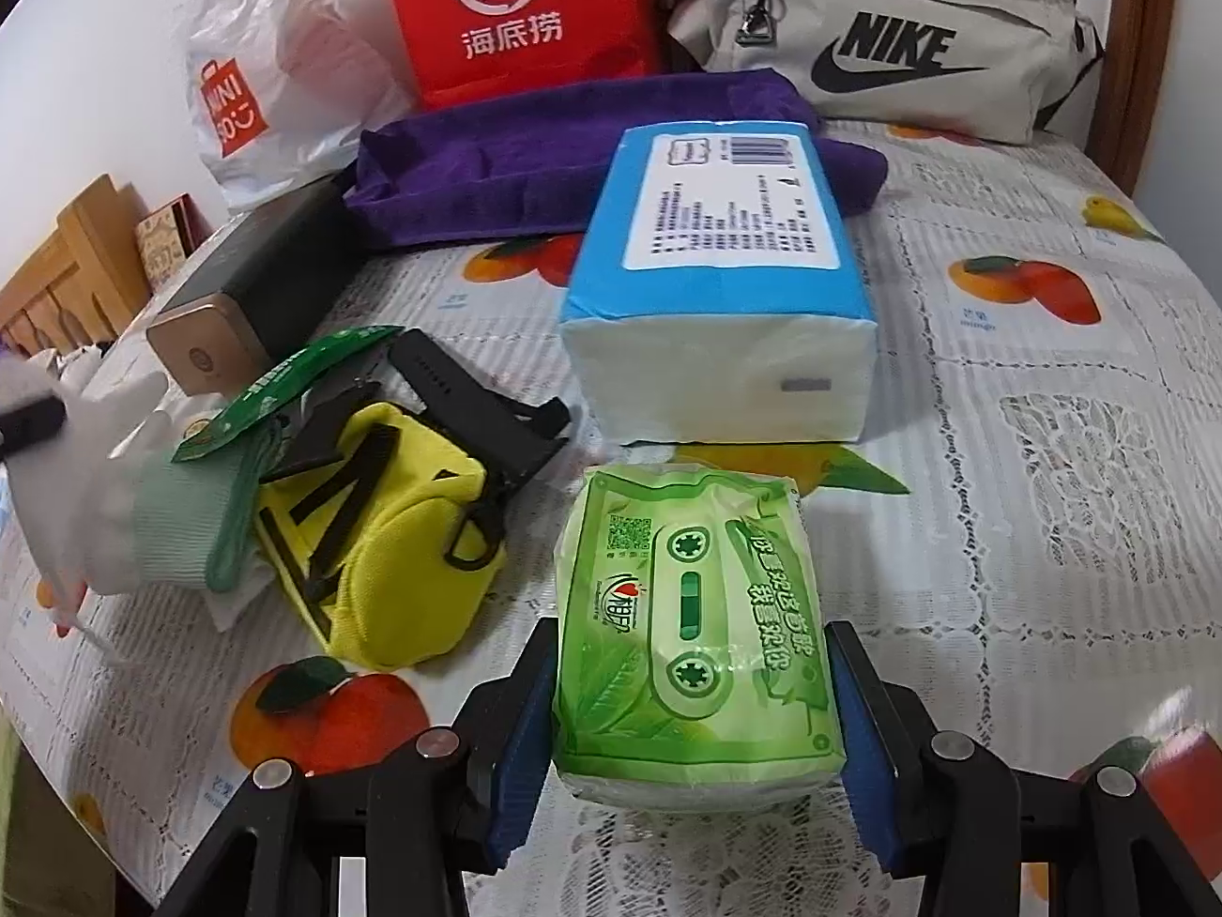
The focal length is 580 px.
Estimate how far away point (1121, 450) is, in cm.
17.9
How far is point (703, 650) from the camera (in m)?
0.103
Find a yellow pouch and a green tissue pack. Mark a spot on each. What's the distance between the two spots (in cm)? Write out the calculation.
Yellow pouch: at (384, 541), depth ≈ 13.4 cm
Green tissue pack: at (695, 634), depth ≈ 10.5 cm
Difference in the image plane ≈ 8.2 cm
Depth difference = 13.4 - 10.5 = 2.9 cm
Total distance = √(difference in the image plane² + depth difference²) = √(8.2² + 2.9²) = 8.7 cm
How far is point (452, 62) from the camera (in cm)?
38.7
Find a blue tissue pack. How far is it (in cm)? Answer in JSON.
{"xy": [731, 267], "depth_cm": 15.8}
